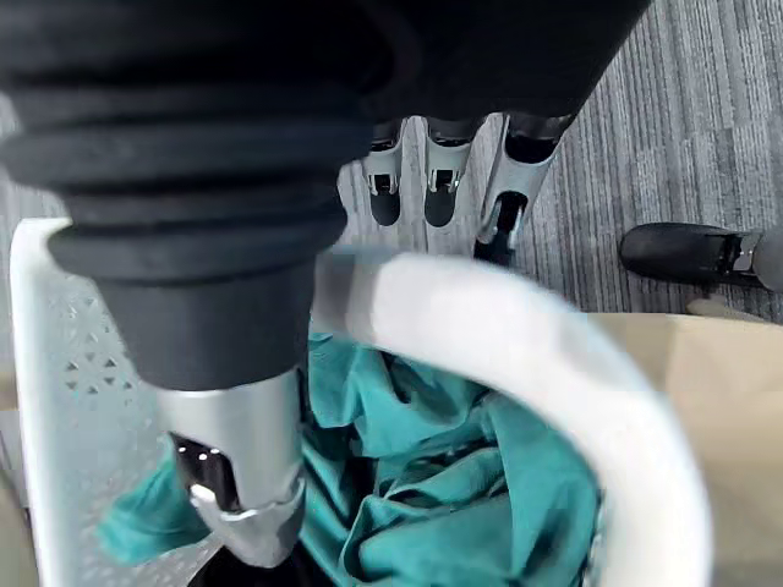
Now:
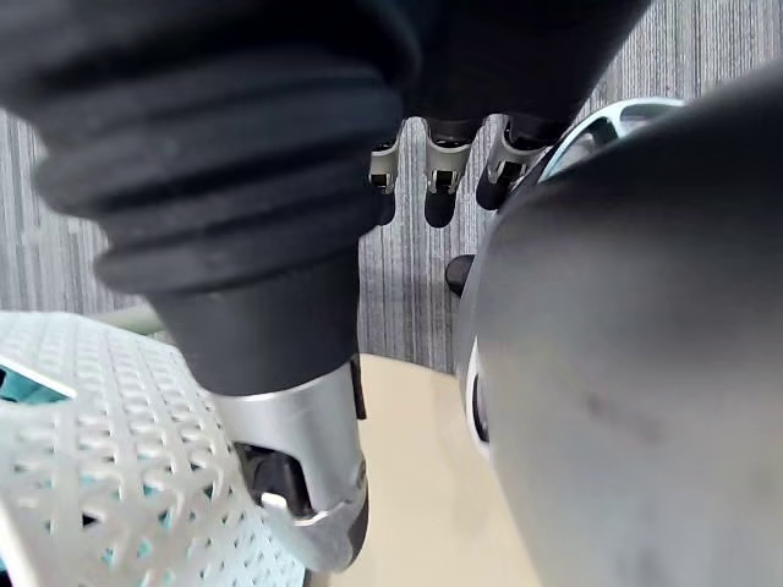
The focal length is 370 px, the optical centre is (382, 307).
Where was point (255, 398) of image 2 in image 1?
on the gripper
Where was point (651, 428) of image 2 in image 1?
out of view
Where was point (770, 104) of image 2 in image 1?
out of view
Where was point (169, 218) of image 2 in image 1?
on the gripper
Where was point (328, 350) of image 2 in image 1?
on the gripper
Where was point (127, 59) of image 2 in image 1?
on the gripper
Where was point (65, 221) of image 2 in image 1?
hidden
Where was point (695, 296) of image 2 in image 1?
out of view
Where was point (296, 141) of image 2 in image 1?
on the gripper
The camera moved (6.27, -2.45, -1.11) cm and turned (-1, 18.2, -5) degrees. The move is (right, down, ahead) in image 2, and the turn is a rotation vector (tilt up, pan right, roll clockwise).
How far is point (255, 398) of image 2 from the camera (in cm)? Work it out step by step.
Same point in image 1: it moves with the camera, so can't triangulate
Depth by eye ≈ 5.4 cm
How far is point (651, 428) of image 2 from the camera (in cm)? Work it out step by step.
Same point in image 1: out of view, so can't triangulate
Depth by eye ≈ 8.9 cm
